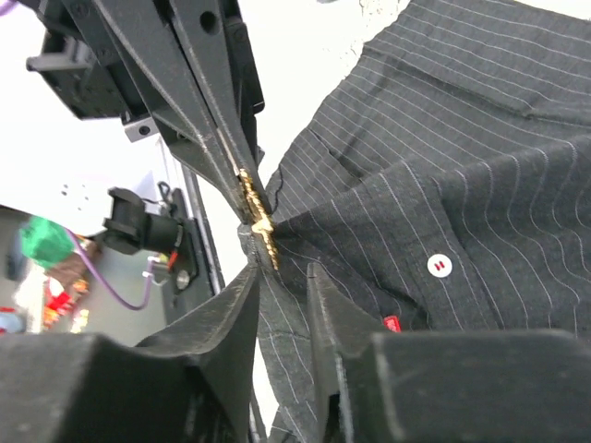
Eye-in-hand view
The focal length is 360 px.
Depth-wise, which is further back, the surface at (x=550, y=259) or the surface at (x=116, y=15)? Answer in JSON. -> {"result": "surface at (x=550, y=259)"}
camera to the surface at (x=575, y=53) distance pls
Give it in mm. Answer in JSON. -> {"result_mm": 268}
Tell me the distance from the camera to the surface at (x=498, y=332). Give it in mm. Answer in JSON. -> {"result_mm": 34}
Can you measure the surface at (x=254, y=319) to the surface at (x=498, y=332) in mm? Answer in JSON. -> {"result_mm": 104}
